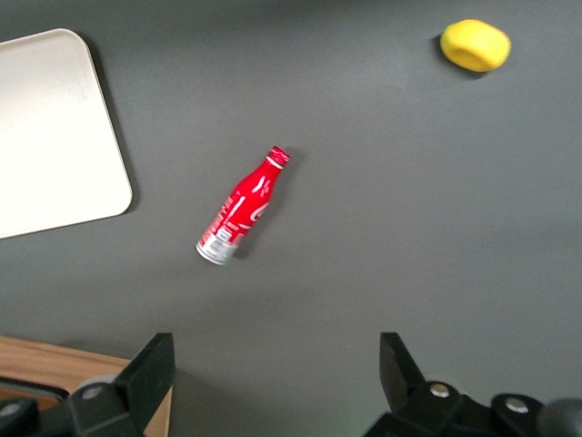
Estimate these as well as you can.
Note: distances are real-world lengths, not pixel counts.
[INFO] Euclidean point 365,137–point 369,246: 16.0 cm
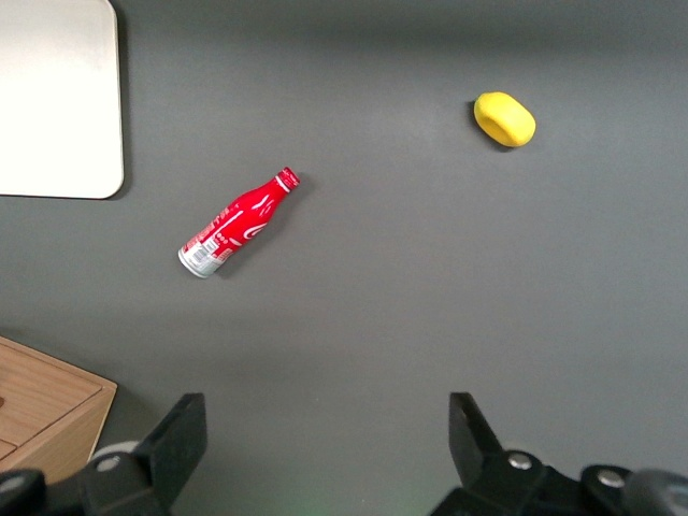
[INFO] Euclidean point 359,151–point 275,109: 12.6 cm
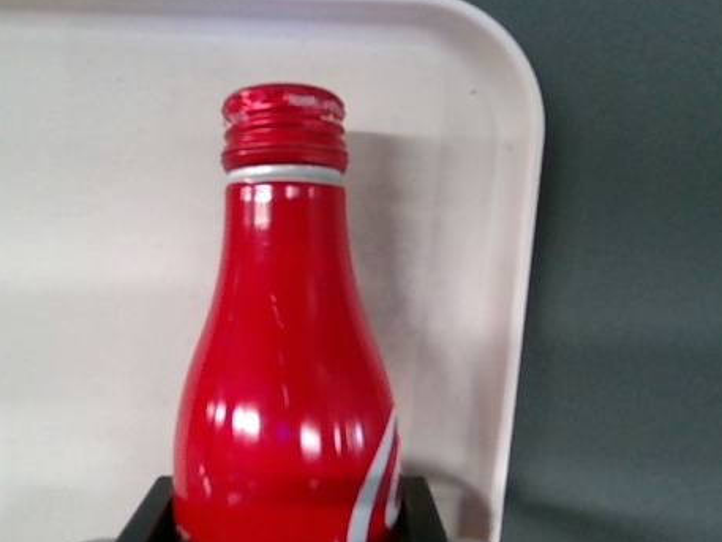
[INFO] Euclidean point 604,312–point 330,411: 8.5 cm
